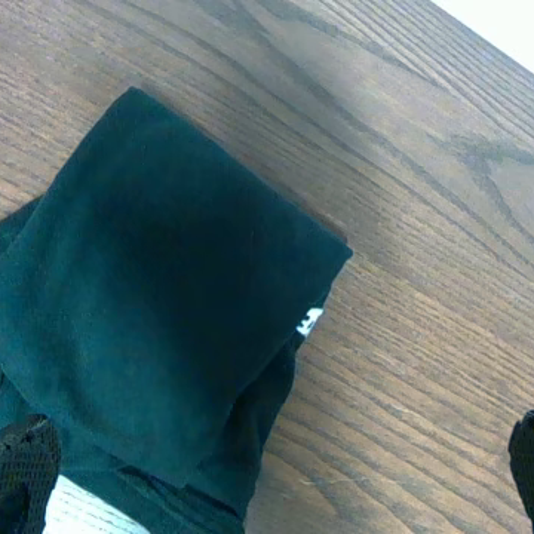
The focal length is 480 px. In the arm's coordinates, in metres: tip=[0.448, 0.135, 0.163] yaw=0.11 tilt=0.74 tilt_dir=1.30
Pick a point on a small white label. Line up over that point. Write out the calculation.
Small white label: pixel (304, 328)
Where the gripper would land: (188, 401)
Offset right in the picture ≈ 0.065 m
Offset up in the picture ≈ 0.039 m
Picture right, in the arm's axes = (cos(yaw), sin(yaw)) = (cos(0.11), sin(0.11)) = (0.994, 0.110)
Picture up, in the arm's axes = (-sin(yaw), cos(yaw)) = (-0.110, 0.994)
Move = offset right × picture right + offset up × picture up = 0.065 × (0.994, 0.110) + 0.039 × (-0.110, 0.994) = (0.060, 0.046) m
Target = tip + move = (0.448, 0.135) + (0.060, 0.046) = (0.508, 0.181) m
Length of the move = √(0.060² + 0.046²) = 0.076 m
Already lined up (within 0.02 m)? 0.076 ≥ 0.02, so no
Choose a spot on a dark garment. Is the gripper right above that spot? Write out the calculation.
Dark garment: pixel (110, 313)
Where the gripper would land: (188, 401)
Offset right in the picture ≈ -0.038 m
Offset up in the picture ≈ 0.039 m
Picture right, in the arm's axes = (cos(yaw), sin(yaw)) = (cos(0.11), sin(0.11)) = (0.994, 0.110)
Picture up, in the arm's axes = (-sin(yaw), cos(yaw)) = (-0.110, 0.994)
Move = offset right × picture right + offset up × picture up = -0.038 × (0.994, 0.110) + 0.039 × (-0.110, 0.994) = (-0.042, 0.035) m
Target = tip + move = (0.448, 0.135) + (-0.042, 0.035) = (0.406, 0.170) m
Length of the move = √((-0.042)² + 0.035²) = 0.055 m
Lined up (within 0.02 m)? 0.055 ≥ 0.02, so no
